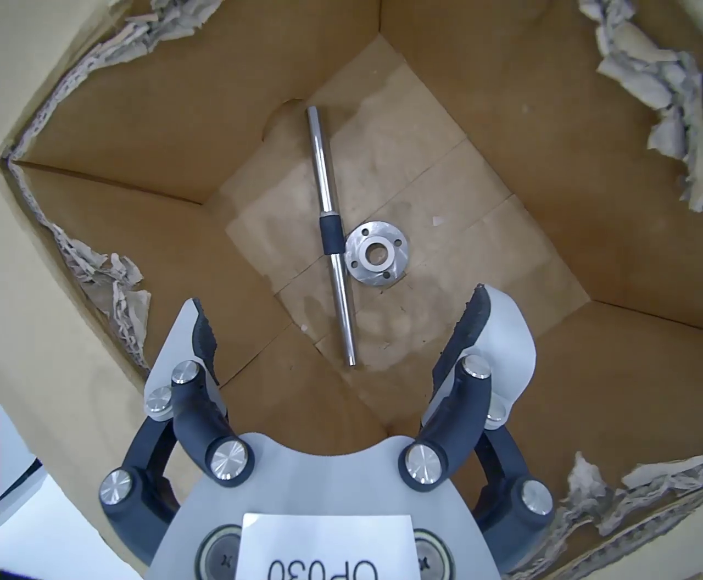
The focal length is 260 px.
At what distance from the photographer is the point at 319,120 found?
238mm

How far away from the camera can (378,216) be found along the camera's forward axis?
9.74 inches

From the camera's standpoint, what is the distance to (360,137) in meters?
0.241

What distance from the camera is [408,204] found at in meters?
0.242

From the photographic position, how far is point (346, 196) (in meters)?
0.250

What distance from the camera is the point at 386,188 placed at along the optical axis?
0.243 metres

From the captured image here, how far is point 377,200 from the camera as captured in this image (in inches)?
9.68

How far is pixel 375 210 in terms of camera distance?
0.247 m

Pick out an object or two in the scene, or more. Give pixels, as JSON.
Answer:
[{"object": "thin metal rod", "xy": [330, 181]}, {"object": "round metal flange", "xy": [360, 258]}]
